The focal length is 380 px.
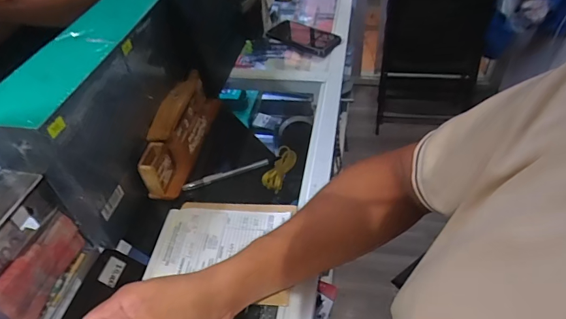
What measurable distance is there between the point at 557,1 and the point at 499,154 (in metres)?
1.697

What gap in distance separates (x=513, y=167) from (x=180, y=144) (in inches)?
17.03

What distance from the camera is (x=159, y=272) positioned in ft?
1.459

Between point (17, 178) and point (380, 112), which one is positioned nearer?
point (17, 178)

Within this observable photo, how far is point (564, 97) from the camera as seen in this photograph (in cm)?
23.4

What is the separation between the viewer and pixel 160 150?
529 millimetres

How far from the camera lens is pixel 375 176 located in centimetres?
41.8

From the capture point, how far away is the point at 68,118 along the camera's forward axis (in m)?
0.387

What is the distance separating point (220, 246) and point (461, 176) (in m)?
0.286

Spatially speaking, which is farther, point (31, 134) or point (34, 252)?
point (34, 252)

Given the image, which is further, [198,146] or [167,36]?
[167,36]

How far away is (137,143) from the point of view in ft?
1.730

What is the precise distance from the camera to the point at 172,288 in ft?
1.052

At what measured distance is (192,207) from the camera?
51.2 centimetres

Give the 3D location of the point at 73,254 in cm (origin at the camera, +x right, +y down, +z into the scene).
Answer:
(-25.2, 11.4, 45.3)

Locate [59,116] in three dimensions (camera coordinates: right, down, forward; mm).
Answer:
(-222, -43, 376)

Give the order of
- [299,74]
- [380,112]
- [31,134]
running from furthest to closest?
[380,112], [299,74], [31,134]

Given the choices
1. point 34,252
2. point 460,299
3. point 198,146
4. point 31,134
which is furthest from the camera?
point 198,146

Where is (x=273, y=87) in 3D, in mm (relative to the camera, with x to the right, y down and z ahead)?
(-22, -155, 826)

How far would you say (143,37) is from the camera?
0.676 m

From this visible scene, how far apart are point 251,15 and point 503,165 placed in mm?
748

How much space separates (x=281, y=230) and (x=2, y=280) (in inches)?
10.77

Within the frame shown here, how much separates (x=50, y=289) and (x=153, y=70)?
0.440 meters
